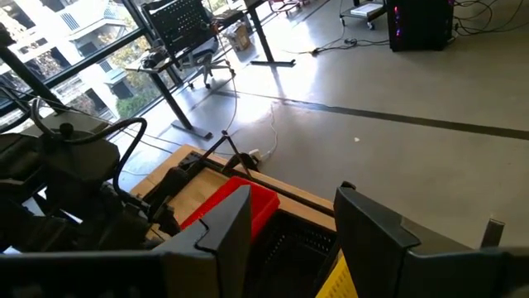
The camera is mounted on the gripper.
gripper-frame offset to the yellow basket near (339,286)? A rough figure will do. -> 7 cm to the right / 21 cm down / 15 cm forward
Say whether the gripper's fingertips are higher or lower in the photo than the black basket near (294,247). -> higher
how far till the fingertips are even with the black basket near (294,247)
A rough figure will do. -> roughly 29 cm
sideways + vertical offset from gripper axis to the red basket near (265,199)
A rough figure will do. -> 2 cm to the left / 18 cm down
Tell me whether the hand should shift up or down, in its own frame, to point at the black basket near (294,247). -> down
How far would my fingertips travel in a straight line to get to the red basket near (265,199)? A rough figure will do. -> roughly 35 cm
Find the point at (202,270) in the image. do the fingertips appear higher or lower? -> higher
